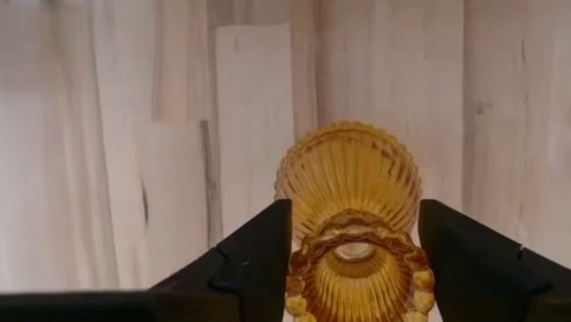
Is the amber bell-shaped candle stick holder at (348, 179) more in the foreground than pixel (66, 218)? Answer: Yes
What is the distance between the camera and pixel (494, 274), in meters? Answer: 0.064
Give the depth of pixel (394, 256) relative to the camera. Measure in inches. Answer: 3.8
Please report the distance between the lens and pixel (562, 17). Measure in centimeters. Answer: 18.4
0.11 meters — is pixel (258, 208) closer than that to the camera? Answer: No
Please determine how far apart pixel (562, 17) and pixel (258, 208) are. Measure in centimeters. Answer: 19.5
